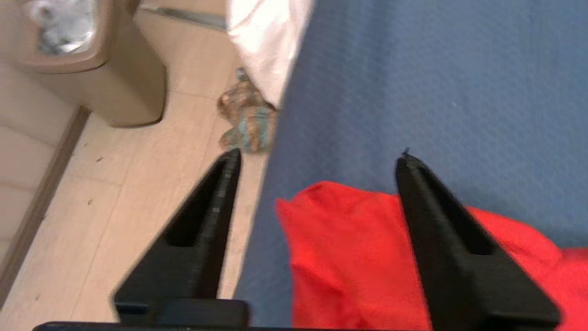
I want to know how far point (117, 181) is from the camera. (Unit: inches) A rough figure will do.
From where the picture was taken, point (117, 181) is about 35 in away.
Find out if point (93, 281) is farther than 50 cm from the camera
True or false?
true
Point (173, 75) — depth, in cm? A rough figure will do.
Looking through the camera, point (173, 75) is about 100 cm away.
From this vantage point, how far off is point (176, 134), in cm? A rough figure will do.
The camera sees point (176, 134) at a depth of 93 cm.
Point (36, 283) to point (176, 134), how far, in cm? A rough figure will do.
The direct distance between point (36, 283) and point (176, 134) works out to 55 cm.
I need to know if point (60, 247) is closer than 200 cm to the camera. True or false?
true
